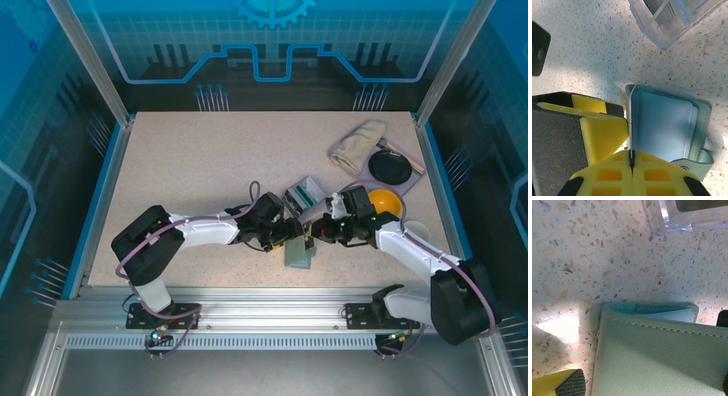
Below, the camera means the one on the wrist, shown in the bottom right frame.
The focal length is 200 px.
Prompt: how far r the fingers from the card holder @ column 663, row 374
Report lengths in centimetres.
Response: 0.5 cm

